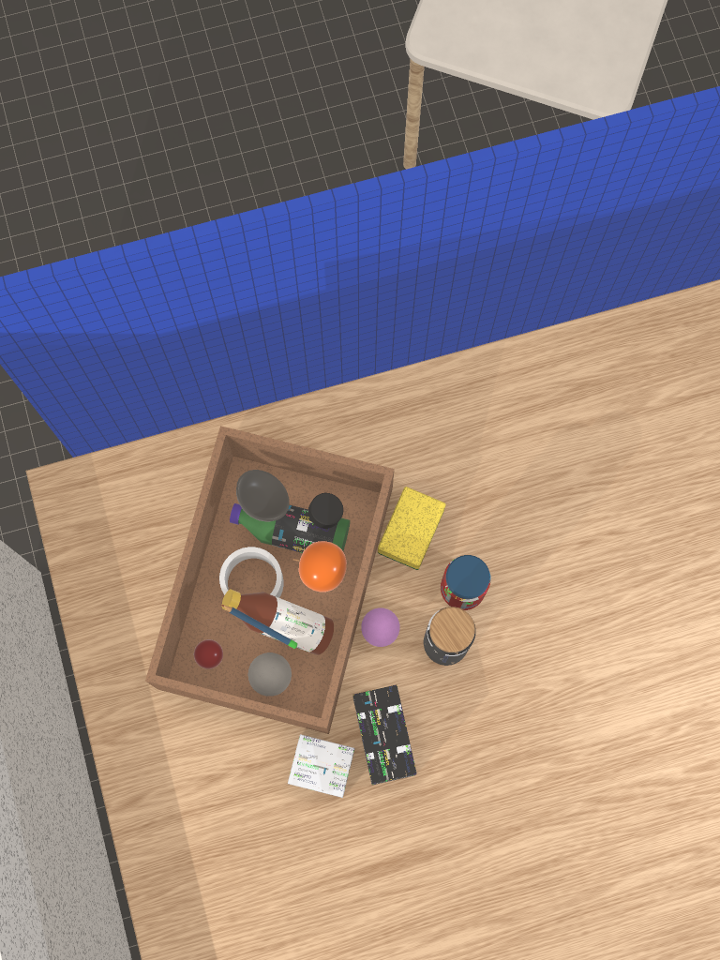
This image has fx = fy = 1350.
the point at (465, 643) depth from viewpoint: 185 cm.
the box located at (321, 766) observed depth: 193 cm.
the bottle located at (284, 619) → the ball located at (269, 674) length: 8 cm.
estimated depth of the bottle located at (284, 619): 192 cm.
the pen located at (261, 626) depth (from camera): 190 cm.
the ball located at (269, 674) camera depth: 193 cm.
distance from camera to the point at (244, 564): 203 cm.
